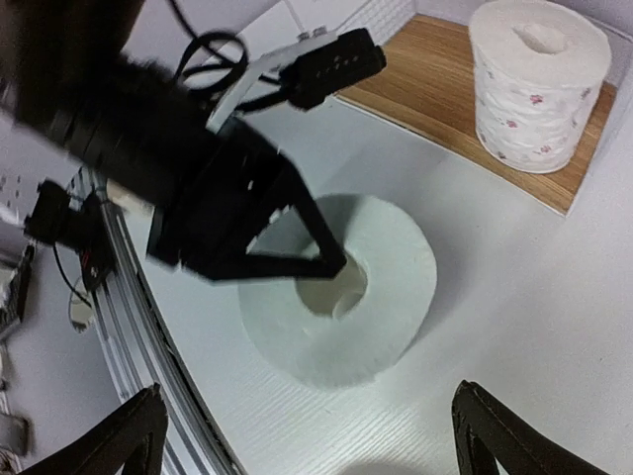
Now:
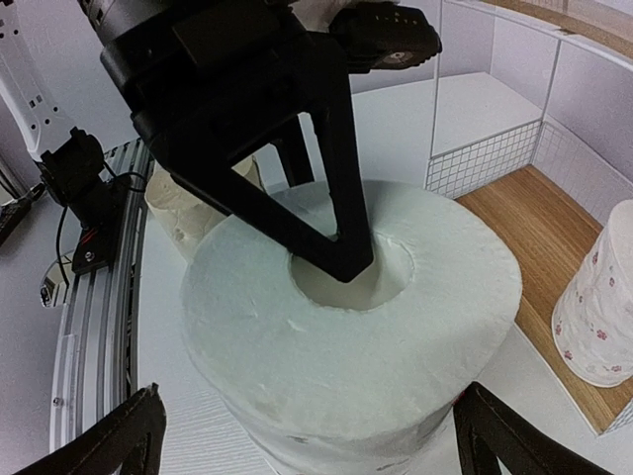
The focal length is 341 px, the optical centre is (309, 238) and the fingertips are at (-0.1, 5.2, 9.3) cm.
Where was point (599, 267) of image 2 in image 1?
[480, 68]
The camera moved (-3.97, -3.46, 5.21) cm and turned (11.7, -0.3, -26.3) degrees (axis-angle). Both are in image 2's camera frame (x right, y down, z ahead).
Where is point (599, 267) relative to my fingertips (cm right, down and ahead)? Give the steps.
Match in image 1: (480, 68)
Lens distortion: too large to triangulate
Depth ≈ 18.1 cm
Right of the camera ≈ 20.7 cm
Down from the camera ≈ 2.1 cm
Offset = (right, down, depth) - fingertips = (20.7, 2.1, 18.1) - (-0.1, 5.2, 9.3) = (20.8, -3.1, 8.8) cm
Between the fingers? no
